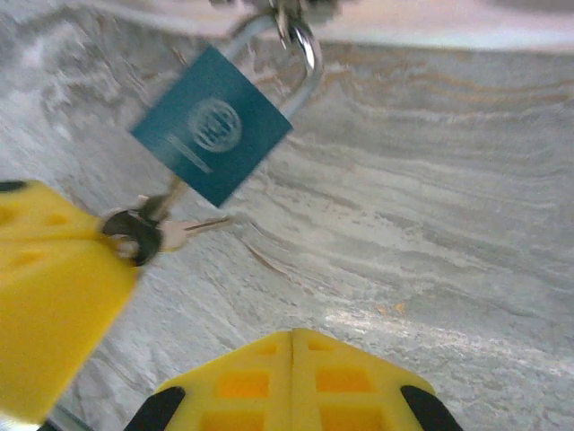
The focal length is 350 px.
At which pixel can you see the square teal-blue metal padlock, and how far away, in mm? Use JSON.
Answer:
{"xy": [210, 126], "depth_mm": 70}

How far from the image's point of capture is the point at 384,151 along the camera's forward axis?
122 mm

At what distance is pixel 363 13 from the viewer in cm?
11.8

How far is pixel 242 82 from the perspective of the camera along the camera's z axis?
0.070m

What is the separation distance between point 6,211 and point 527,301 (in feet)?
0.466

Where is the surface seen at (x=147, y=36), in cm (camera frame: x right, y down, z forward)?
(-7.4, -9.3, 18.1)

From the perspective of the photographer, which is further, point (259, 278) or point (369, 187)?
point (259, 278)

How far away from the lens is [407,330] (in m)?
0.127

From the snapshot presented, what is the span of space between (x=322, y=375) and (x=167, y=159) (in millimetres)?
53

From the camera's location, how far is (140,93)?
0.192m

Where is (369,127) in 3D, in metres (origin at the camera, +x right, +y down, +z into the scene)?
(0.028, -0.031, 0.123)

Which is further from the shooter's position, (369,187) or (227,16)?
(227,16)

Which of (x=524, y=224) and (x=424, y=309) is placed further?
(x=424, y=309)

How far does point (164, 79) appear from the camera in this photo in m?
0.179

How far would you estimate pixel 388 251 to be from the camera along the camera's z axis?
12.7cm

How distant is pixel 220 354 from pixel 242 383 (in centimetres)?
12.8

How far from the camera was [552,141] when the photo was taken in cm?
9.5
